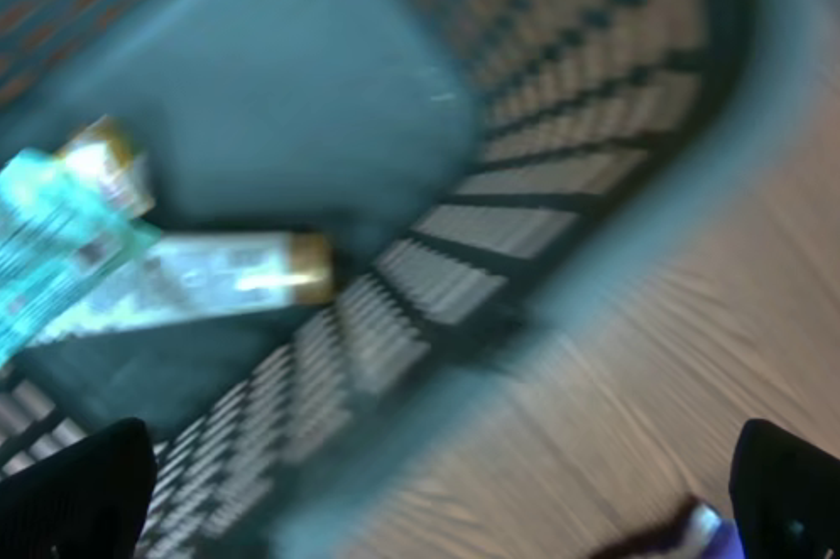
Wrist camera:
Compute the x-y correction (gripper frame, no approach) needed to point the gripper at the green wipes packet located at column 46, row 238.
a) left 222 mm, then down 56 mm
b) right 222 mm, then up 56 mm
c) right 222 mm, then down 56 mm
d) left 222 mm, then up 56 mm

a

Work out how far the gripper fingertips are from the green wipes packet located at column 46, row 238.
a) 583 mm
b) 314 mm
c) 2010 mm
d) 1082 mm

b

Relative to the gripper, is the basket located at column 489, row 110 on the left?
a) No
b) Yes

a

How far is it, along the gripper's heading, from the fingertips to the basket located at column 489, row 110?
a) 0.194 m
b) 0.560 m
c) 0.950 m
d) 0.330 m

d

